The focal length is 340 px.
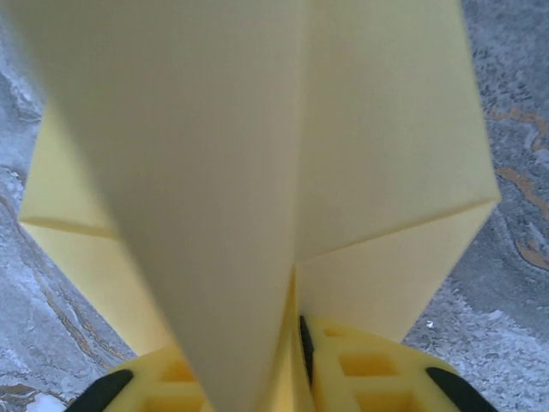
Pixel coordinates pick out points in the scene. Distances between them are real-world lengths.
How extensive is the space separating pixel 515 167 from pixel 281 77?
0.057 metres

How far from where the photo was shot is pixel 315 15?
0.231ft

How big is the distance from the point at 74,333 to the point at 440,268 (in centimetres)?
10.9

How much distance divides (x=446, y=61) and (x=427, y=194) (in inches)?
1.14

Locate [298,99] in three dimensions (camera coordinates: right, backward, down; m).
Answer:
(0.005, -0.075, -0.024)

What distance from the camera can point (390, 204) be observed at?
0.261 ft

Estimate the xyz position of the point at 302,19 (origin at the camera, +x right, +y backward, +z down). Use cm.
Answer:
(0.6, -7.1, -4.0)

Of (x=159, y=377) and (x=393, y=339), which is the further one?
(x=393, y=339)

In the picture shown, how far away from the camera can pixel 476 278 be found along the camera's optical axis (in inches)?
3.33

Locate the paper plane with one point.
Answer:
(257, 172)

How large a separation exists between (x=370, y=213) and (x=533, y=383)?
6.9 cm

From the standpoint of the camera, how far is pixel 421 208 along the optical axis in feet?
0.258

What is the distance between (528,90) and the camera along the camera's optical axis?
0.070m

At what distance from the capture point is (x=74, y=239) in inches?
3.58

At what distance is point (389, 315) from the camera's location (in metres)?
0.088

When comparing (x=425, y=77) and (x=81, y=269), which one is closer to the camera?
(x=425, y=77)

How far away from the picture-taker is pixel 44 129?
8.3 centimetres
